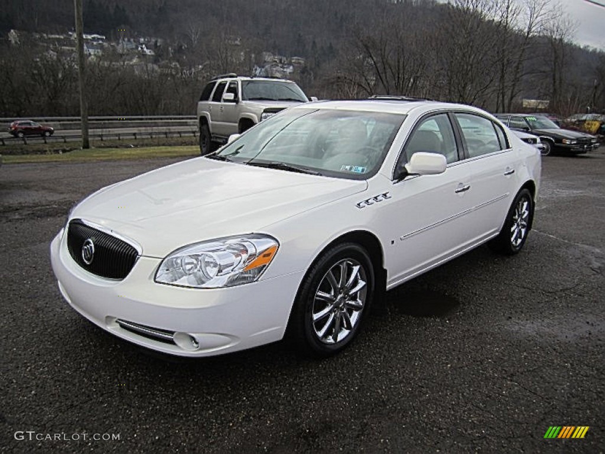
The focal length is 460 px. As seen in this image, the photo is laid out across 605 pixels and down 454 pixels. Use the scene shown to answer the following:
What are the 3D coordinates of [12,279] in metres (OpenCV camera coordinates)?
(-2.52, 0.46, 4.02)

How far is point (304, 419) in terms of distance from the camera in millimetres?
2396

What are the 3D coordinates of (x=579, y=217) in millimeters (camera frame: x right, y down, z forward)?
(4254, -141, 7102)

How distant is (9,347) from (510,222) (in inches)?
180

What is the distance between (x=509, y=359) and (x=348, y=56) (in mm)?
33483

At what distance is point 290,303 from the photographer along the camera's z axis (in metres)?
2.63

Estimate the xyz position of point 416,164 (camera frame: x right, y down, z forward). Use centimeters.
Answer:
(80, -44, 325)

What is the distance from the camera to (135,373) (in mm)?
2711

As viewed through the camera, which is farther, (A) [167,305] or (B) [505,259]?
(B) [505,259]

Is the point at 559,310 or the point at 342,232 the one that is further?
the point at 559,310

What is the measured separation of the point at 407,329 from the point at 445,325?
1.03 feet

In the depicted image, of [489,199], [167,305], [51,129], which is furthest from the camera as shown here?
[51,129]

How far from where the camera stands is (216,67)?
54188mm

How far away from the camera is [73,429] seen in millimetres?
2264

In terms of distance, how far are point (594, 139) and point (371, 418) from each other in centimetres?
1946

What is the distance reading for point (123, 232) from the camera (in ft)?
8.48

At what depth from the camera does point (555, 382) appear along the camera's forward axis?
2793 millimetres

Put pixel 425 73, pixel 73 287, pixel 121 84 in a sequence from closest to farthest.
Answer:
1. pixel 73 287
2. pixel 425 73
3. pixel 121 84

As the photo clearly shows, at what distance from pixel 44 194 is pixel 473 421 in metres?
7.62

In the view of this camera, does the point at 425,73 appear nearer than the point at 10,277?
No

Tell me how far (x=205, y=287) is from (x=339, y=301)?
974 millimetres

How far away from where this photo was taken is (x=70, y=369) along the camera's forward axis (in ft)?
8.95

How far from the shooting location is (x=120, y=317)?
2469 millimetres
